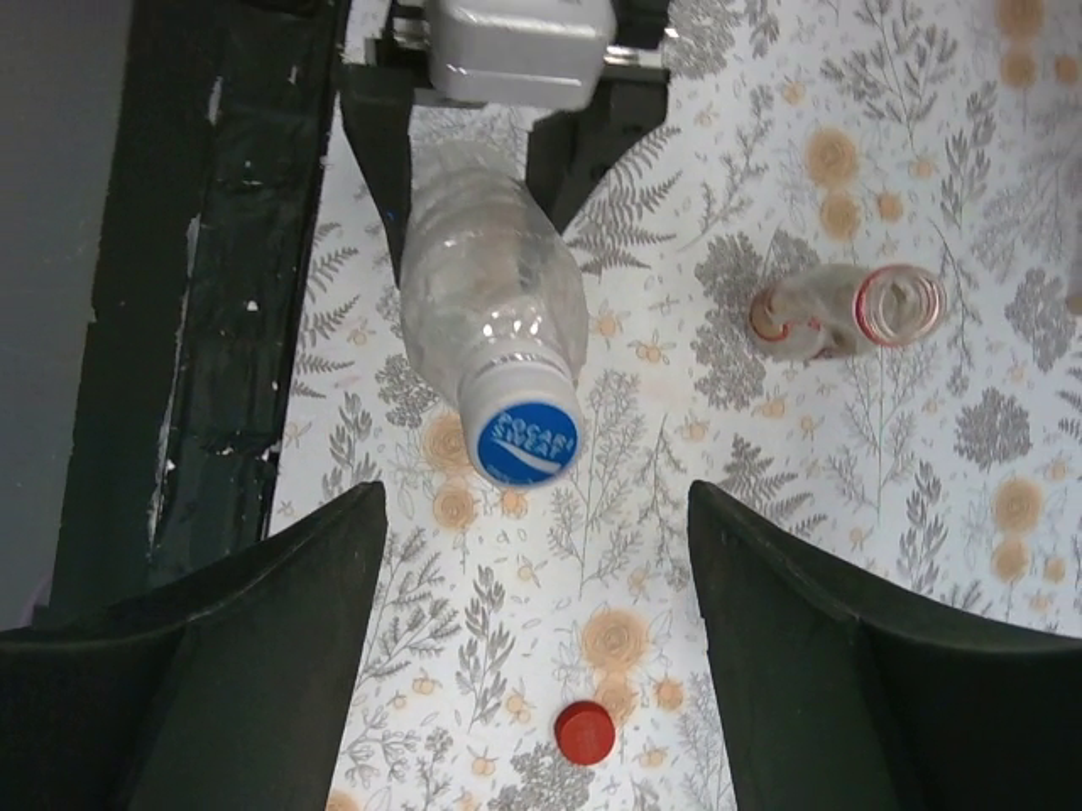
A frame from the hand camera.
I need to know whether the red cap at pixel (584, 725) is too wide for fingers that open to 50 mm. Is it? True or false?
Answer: false
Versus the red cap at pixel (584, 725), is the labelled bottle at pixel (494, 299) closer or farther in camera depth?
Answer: closer
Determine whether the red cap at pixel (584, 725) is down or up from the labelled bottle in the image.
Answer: down
